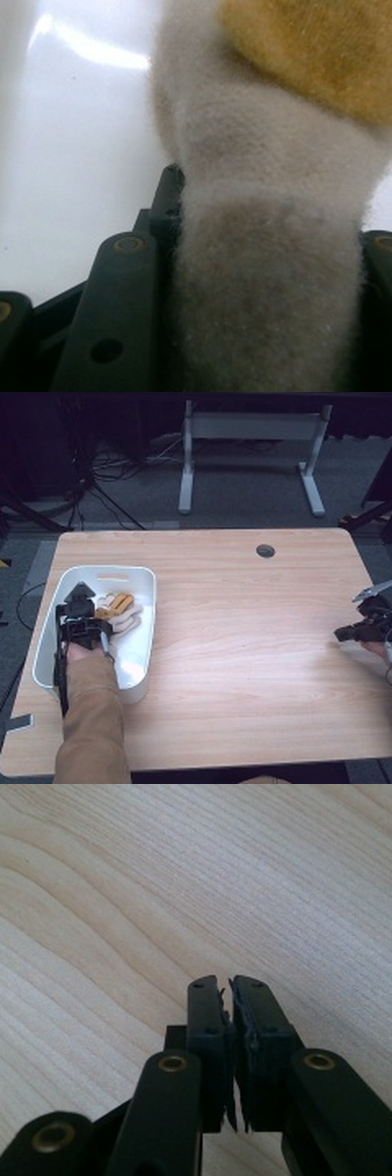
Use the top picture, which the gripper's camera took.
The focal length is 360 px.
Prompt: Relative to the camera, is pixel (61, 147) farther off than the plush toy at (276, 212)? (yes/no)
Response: yes

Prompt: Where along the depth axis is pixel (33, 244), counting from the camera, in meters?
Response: 0.132 meters or so.

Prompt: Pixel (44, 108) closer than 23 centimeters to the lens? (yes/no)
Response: yes

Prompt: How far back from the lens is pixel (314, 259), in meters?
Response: Approximately 0.064 meters.

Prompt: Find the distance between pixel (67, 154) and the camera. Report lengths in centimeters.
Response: It's about 13.4 centimeters away.

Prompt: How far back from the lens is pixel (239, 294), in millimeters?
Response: I'd say 64 millimeters.

